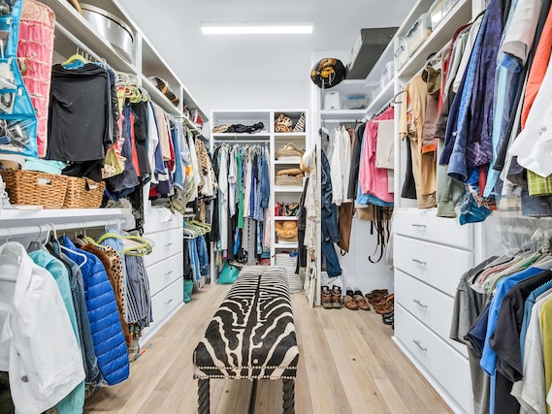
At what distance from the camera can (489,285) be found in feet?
3.10

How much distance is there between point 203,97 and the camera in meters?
4.21

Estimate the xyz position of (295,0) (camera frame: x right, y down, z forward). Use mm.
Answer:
(168, -1786, 2504)

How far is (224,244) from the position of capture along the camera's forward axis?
3.55 metres

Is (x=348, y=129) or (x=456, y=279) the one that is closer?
(x=456, y=279)

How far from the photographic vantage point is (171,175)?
91.0 inches

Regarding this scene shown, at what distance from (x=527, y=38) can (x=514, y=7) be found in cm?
21

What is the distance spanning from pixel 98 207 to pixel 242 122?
2928mm

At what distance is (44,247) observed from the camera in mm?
1179

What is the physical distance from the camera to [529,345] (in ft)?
2.39

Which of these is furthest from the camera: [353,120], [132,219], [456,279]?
[353,120]

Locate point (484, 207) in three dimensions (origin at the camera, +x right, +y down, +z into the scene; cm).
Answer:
(82, 0, 114)

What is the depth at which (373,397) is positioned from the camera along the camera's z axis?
4.68 ft

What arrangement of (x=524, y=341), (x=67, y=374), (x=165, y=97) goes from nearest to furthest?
(x=524, y=341), (x=67, y=374), (x=165, y=97)

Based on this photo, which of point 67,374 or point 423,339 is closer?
point 67,374

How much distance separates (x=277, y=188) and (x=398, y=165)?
5.94 ft

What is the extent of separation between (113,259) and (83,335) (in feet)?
1.19

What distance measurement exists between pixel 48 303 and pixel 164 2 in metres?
2.64

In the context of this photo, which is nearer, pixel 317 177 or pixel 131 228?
pixel 131 228

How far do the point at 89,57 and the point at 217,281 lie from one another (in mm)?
2699

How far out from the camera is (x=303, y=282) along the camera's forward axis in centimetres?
348

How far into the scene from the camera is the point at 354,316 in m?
2.51

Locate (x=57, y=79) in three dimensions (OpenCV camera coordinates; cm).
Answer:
(-106, -62, 141)
